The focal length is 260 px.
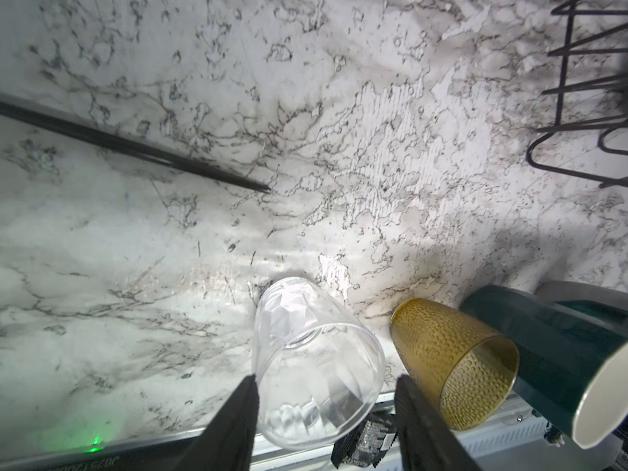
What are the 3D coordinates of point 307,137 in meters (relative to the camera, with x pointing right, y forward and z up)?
(-0.004, 0.181, 0.062)

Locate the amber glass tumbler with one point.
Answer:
(455, 367)

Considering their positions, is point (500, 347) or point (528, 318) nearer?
point (500, 347)

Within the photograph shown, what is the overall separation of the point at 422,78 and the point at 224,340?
23.5 centimetres

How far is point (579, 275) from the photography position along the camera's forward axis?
324 mm

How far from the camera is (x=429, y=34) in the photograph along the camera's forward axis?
0.621ft

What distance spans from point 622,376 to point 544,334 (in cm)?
4.9

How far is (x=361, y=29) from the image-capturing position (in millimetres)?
175

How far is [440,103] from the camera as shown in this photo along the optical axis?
0.205 metres

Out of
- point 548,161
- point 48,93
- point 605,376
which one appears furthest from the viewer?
point 548,161

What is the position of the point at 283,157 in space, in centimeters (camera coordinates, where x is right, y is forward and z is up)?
(-1.9, 17.9, 4.9)

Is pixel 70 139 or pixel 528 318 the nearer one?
pixel 70 139

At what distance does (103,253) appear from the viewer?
0.161m

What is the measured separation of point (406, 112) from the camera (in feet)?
0.651

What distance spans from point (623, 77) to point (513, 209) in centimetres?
16.8

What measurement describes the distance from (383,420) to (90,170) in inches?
11.49

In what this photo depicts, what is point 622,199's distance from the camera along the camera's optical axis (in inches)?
12.32

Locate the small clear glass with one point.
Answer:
(316, 358)

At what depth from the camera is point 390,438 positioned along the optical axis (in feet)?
0.801
